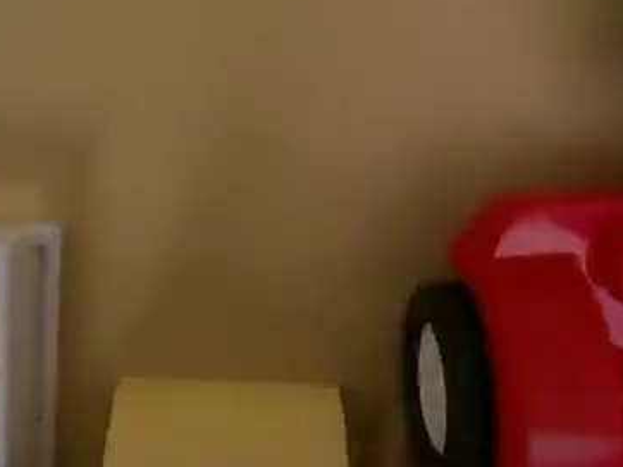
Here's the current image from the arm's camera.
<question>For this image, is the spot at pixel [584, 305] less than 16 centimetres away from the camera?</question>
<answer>Yes.</answer>
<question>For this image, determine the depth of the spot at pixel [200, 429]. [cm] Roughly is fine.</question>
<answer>The z-distance from the camera to the spot at pixel [200, 429] is 8 centimetres.</answer>
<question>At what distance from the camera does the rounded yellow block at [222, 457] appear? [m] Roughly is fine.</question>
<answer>From the lens, the rounded yellow block at [222, 457] is about 0.08 metres away.</answer>
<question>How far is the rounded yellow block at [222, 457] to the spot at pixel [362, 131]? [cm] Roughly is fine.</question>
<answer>In the real scene, the rounded yellow block at [222, 457] and the spot at pixel [362, 131] are separated by 5 centimetres, point to point.</answer>
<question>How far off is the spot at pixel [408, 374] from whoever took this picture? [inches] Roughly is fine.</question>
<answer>The depth of the spot at pixel [408, 374] is 4 inches.</answer>
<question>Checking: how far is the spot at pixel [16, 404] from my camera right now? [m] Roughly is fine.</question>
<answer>In camera coordinates, the spot at pixel [16, 404] has a depth of 0.08 metres.</answer>
